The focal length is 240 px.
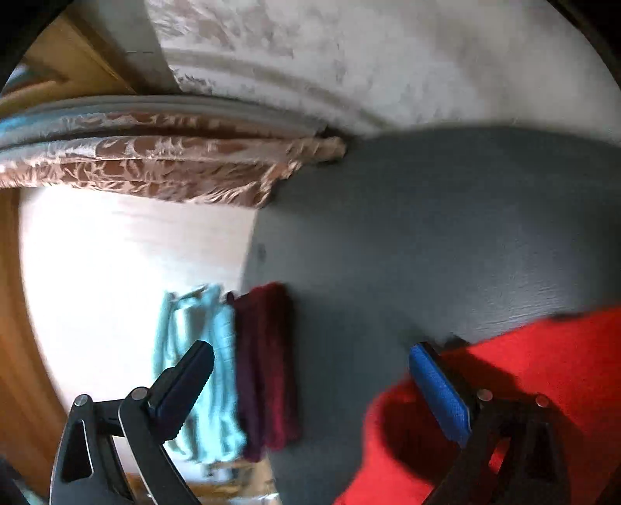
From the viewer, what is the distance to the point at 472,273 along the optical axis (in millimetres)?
171

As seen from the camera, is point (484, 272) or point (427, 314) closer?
point (484, 272)

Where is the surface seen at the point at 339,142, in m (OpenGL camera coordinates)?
(0.049, 0.211, -0.356)

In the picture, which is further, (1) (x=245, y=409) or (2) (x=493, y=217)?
(1) (x=245, y=409)

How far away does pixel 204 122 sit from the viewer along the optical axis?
0.265 m

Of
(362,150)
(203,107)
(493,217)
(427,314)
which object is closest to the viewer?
(493,217)

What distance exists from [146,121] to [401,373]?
1.466 feet

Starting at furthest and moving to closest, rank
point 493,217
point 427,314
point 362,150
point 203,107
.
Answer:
1. point 362,150
2. point 203,107
3. point 427,314
4. point 493,217

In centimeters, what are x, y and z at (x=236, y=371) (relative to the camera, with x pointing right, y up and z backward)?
(-10.5, -14.5, -30.7)

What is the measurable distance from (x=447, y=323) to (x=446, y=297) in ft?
0.077

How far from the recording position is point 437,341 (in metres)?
0.187

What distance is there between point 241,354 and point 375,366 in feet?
0.618

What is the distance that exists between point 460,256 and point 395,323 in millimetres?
98

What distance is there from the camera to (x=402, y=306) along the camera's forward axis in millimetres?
235

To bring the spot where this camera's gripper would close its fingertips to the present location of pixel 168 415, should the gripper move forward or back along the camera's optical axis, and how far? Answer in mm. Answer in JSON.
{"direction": "back", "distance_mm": 65}

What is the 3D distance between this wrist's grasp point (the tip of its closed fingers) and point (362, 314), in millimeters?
171

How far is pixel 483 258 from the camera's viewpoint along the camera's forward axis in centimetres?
16.3

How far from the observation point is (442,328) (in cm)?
18.6

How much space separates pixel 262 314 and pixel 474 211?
12.60 inches

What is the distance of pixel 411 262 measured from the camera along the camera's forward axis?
0.237m

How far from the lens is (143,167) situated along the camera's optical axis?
0.351 meters

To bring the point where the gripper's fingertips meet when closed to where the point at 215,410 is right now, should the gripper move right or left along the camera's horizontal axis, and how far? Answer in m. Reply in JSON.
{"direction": "left", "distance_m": 0.132}

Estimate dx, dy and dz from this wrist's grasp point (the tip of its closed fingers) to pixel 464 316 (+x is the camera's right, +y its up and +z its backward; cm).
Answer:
(13.0, -0.3, -4.1)

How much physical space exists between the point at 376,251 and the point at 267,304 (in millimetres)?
198

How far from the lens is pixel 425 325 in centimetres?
20.4

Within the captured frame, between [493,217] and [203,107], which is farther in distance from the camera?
[203,107]

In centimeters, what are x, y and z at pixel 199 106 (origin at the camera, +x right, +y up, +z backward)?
(-16.1, 23.8, -26.1)
